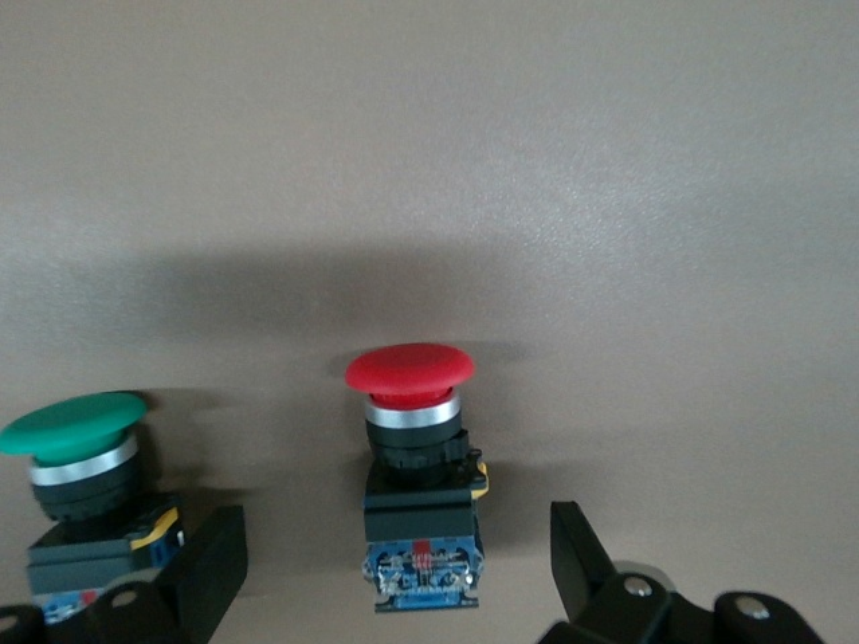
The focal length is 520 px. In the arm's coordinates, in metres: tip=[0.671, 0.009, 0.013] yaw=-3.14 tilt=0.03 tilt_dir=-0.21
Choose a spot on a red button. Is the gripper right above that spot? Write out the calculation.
Red button: at (412, 485)
Spot straight below the gripper: (398, 513)
Error right in the image: about 0.005 m
Error up in the image: about 0.010 m
Image right, in the arm's axes = (cos(yaw), sin(yaw)) = (cos(-3.14), sin(-3.14)) = (-1.000, -0.002)
Image up, in the arm's axes = (-sin(yaw), cos(yaw)) = (0.002, -1.000)
Move = error right * image right + error up * image up = 0.005 * (-1.000, -0.002) + 0.010 * (0.002, -1.000) = (-0.005, -0.010) m
New position = tip + move = (0.671, 0.009) + (-0.005, -0.010) = (0.666, -0.001) m
Distance to move = sqrt((-0.005)^2 + (-0.010)^2) = 0.011 m
Lined up (within 0.02 m)? 0.011 < 0.02, so yes
